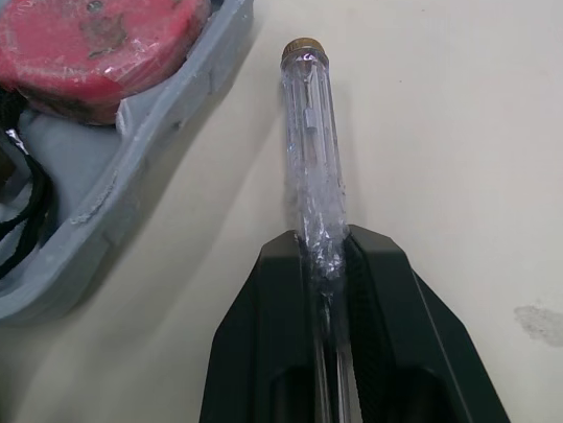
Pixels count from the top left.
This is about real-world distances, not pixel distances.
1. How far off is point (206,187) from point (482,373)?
A string stretched from point (482,373) to point (206,187) would measure 76 mm.
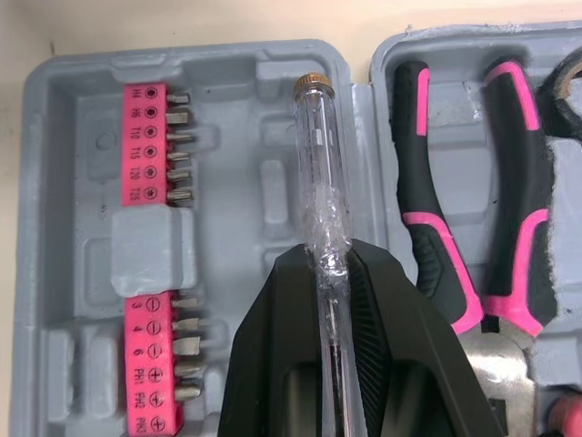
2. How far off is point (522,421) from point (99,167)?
A string stretched from point (99,167) to point (522,421) would measure 181 mm.
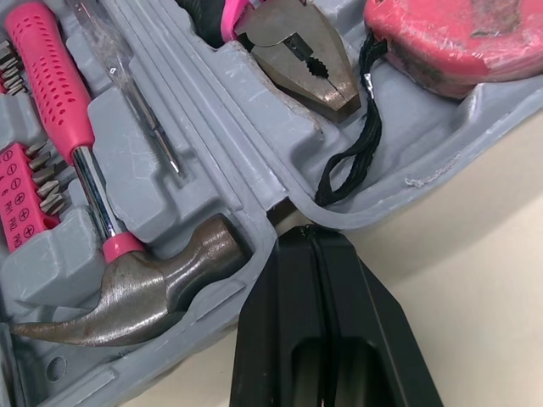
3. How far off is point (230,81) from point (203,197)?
A string stretched from point (203,197) to point (230,81) would measure 42 mm.
